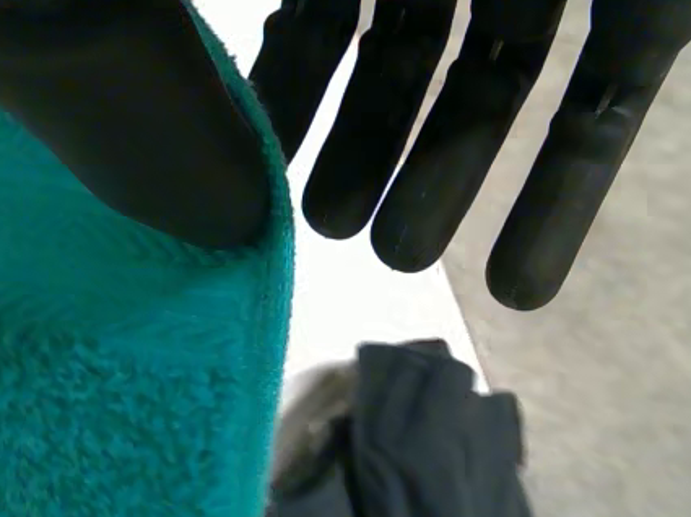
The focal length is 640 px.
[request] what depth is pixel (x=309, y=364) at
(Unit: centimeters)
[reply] Approximately 46.6 centimetres.
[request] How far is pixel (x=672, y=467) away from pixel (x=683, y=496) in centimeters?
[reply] 3.3 centimetres
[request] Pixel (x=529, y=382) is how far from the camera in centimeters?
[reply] Estimated at 70.1 centimetres.
